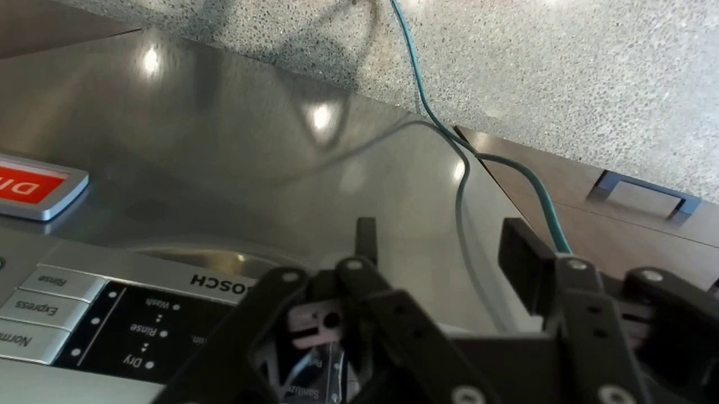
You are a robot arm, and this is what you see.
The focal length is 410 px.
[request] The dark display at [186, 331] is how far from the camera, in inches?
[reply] roughly 7.4 inches
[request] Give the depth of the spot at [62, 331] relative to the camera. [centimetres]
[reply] roughly 17.1 centimetres
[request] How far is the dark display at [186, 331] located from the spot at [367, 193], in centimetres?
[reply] roughly 25.7 centimetres
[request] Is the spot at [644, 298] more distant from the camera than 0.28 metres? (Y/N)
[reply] N
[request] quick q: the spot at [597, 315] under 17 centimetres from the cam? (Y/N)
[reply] Y
